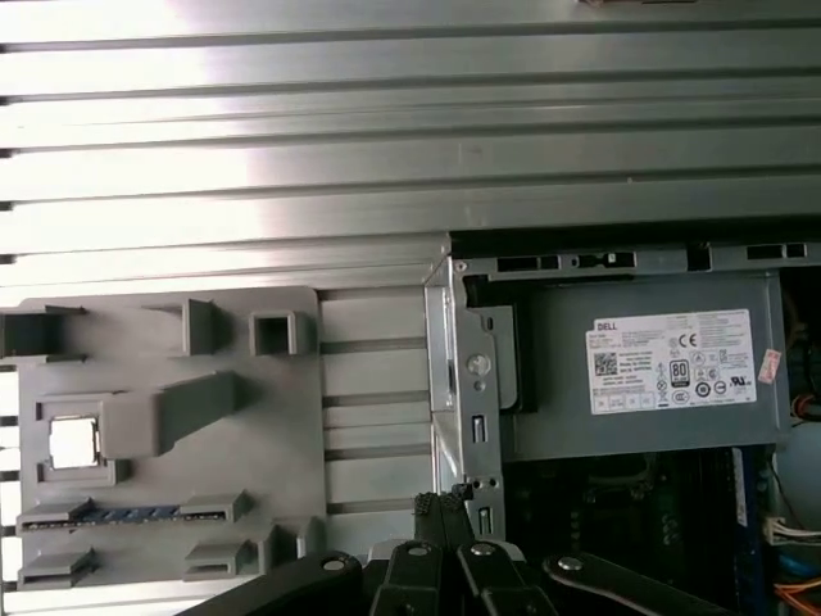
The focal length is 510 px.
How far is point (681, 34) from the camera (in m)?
0.397
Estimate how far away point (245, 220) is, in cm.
38.3
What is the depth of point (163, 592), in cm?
36.9
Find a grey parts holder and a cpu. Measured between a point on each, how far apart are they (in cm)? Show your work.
Grey parts holder: at (276, 449), depth ≈ 37.1 cm
Cpu: at (72, 443), depth ≈ 35.3 cm
Gap in the image plane ≈ 13.9 cm
Depth gap = 37.1 − 35.3 = 1.8 cm
Total distance = √(gap in the image plane² + depth gap²) = √(13.9² + 1.8²) = 14.0 cm
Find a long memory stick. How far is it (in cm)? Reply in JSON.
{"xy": [130, 515], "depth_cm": 35.5}
